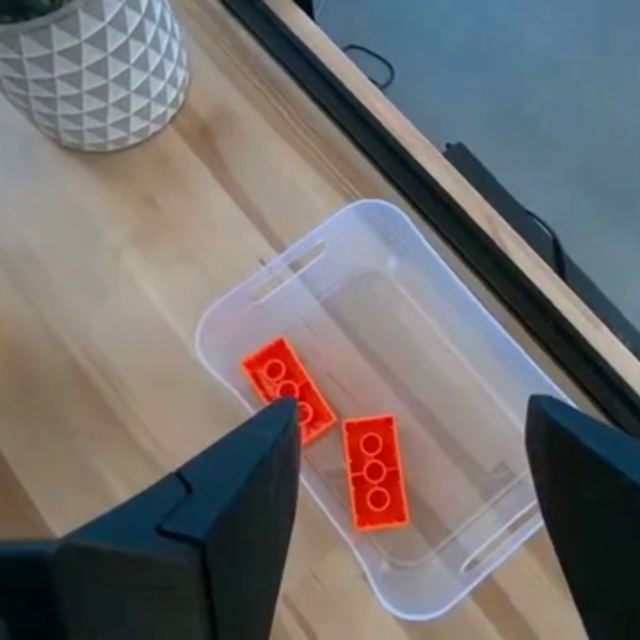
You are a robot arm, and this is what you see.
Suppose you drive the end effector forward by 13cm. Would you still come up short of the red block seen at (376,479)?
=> yes
